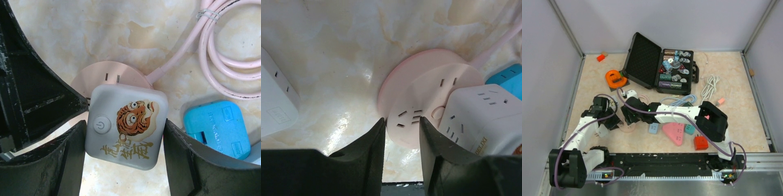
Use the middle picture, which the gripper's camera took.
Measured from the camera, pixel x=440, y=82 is fourteen centimetres away.
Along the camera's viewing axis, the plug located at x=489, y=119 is eleven centimetres out.
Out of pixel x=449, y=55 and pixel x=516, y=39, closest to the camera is pixel x=449, y=55.
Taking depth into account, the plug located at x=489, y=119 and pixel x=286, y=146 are seventeen centimetres apart.
